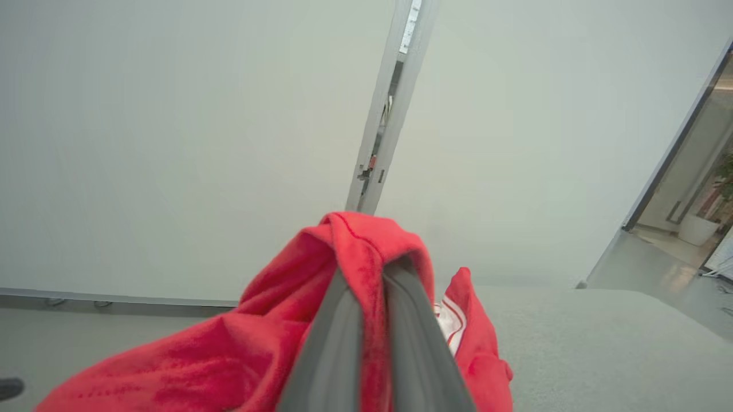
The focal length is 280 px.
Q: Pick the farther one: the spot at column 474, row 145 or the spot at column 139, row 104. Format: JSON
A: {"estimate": "spot at column 474, row 145"}
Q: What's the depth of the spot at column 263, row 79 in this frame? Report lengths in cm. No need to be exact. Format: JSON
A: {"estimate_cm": 55}
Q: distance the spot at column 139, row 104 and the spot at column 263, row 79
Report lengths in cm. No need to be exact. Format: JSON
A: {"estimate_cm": 23}
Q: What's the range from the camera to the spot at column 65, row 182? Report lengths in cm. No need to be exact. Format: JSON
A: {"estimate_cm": 53}
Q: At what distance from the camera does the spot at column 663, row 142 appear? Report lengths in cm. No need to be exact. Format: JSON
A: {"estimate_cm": 89}
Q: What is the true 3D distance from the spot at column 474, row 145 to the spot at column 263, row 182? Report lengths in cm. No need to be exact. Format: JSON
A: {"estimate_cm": 53}
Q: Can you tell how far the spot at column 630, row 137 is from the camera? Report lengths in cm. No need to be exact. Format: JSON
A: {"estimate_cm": 85}
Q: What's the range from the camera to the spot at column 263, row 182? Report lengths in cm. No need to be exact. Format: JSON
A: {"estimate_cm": 63}
